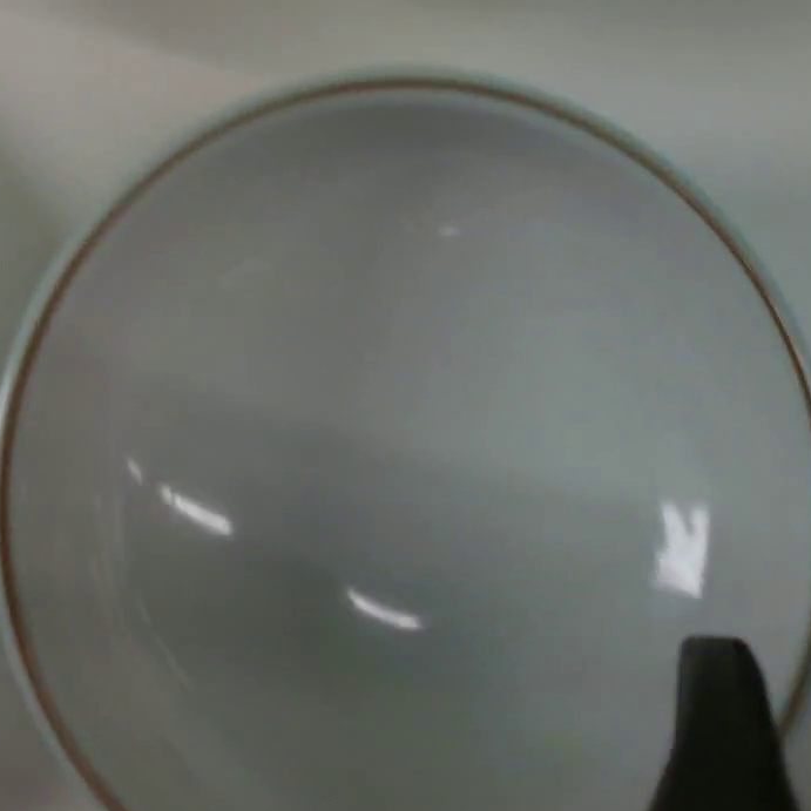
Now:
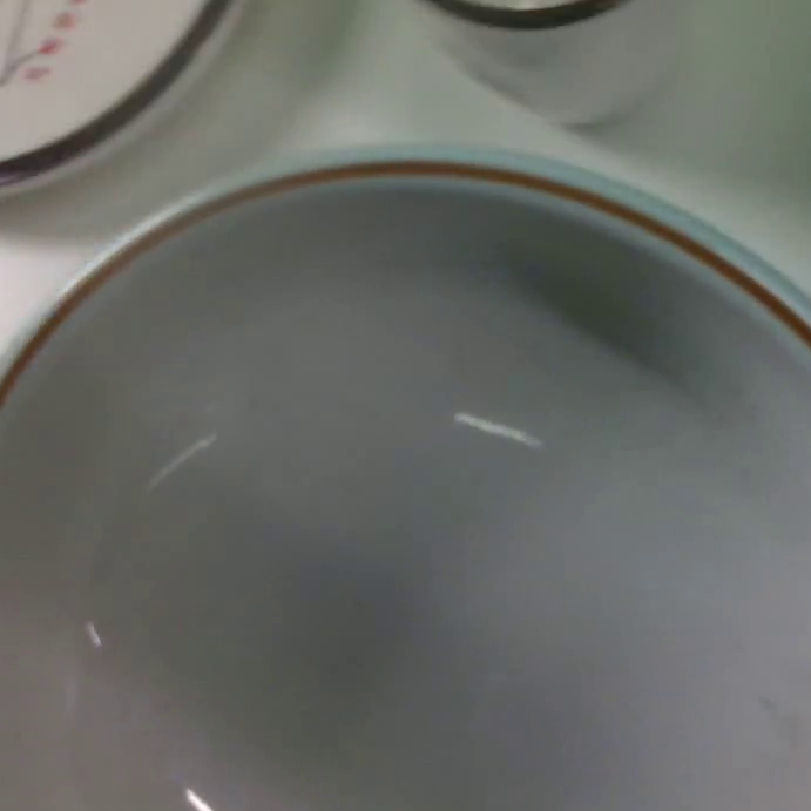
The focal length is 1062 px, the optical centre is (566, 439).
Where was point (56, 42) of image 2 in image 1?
out of view
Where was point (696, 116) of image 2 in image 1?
out of view
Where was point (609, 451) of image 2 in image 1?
out of view
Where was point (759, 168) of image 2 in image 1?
out of view
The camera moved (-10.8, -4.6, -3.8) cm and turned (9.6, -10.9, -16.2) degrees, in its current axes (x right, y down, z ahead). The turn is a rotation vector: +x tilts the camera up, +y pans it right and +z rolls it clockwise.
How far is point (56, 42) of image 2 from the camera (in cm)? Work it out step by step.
Match in image 1: out of view, so can't triangulate
Depth ≈ 31.8 cm
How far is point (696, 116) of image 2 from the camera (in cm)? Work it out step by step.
Match in image 1: out of view, so can't triangulate
Depth ≈ 29.1 cm
